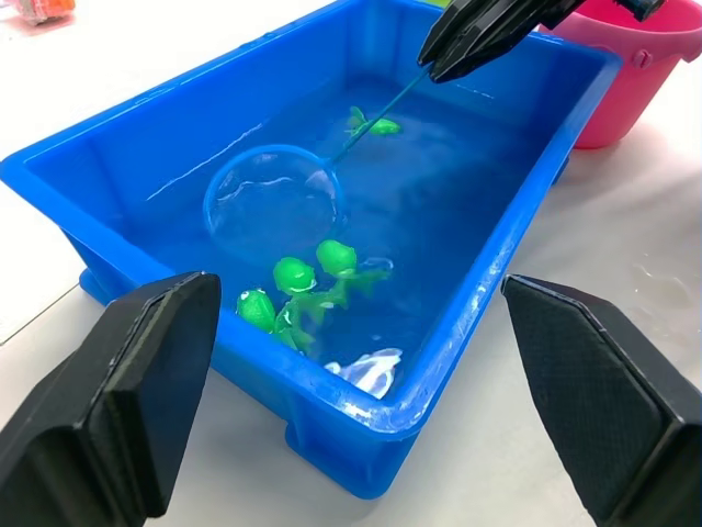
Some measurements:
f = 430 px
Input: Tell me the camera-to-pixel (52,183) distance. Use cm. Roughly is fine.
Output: 18
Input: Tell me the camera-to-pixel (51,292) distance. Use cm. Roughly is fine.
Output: 22
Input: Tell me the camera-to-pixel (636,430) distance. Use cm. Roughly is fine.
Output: 6
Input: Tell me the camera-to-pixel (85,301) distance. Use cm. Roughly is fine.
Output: 22
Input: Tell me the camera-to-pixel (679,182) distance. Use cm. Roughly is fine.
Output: 33
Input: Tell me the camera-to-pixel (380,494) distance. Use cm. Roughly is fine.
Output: 16
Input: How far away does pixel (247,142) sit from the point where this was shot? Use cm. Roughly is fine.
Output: 27
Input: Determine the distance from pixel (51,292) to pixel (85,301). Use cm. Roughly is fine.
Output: 2
